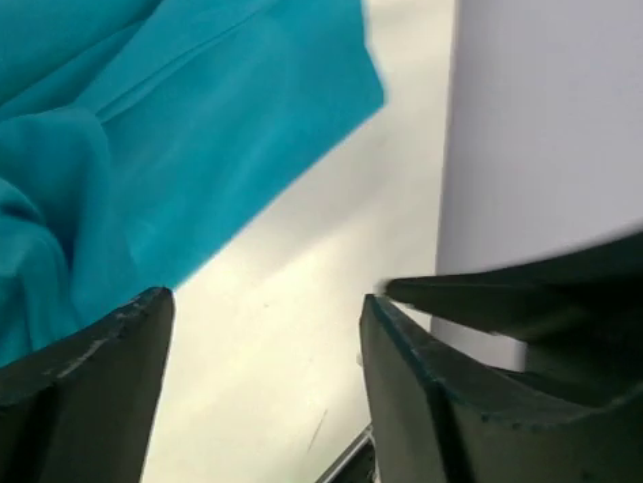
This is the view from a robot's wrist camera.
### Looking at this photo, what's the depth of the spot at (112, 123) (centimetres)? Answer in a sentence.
From the viewpoint of this photo, the spot at (112, 123) is 24.4cm away.

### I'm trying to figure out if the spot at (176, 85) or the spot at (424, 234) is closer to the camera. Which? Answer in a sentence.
Comparing the spot at (176, 85) with the spot at (424, 234), the nearer to the camera is the spot at (176, 85).

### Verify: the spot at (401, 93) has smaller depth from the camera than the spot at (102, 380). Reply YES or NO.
NO

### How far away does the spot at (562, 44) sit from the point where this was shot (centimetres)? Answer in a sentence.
The range from the camera to the spot at (562, 44) is 50.5cm.

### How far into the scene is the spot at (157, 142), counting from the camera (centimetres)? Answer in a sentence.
The spot at (157, 142) lies at roughly 27.5cm from the camera.

